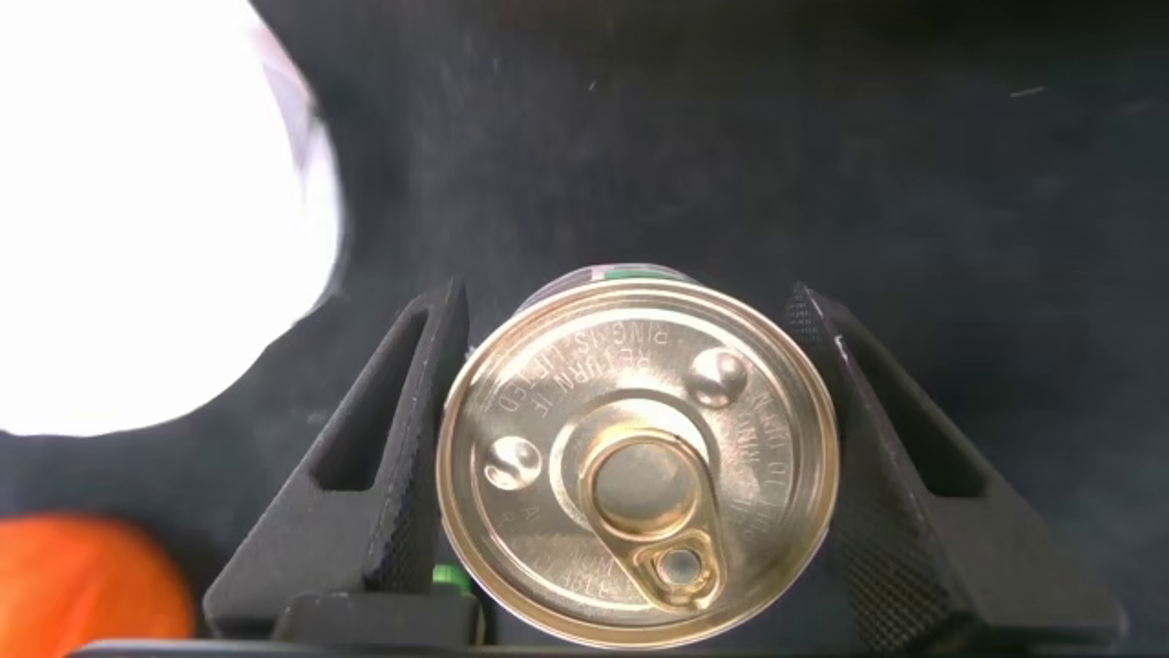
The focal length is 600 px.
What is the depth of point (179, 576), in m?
0.168
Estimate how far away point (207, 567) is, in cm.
17.3
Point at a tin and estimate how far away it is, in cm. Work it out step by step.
Pixel: (640, 466)
Endpoints: (456, 378), (816, 548)
Apparent span = √((816 - 456)² + (548 - 378)²) = 398 px
Physical span ≈ 7.1 cm
Distance from the camera = focal length × physical span / apparent span = 600 × 7.1 / 398 = 10.7 cm
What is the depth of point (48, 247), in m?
0.117
